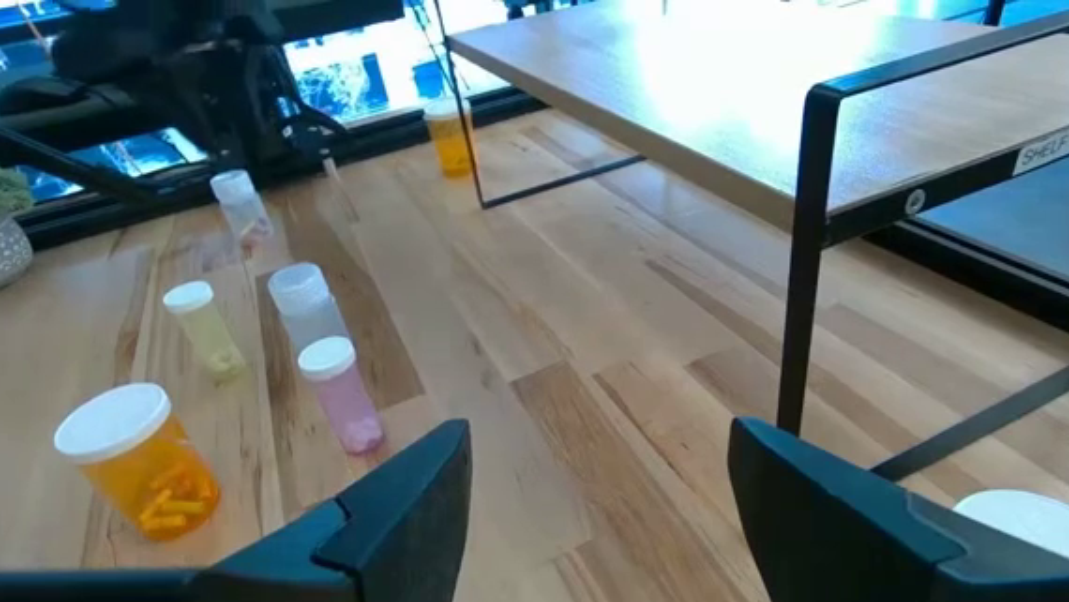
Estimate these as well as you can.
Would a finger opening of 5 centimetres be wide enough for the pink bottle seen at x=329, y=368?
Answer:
Yes.
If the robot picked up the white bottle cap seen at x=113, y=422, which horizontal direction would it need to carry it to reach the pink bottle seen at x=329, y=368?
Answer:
Right.
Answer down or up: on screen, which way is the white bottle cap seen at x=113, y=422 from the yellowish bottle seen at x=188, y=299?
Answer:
Down.
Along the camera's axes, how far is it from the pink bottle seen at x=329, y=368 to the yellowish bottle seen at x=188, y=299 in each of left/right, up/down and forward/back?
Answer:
Left by 11.3 centimetres, up by 3.8 centimetres and forward by 7.5 centimetres.
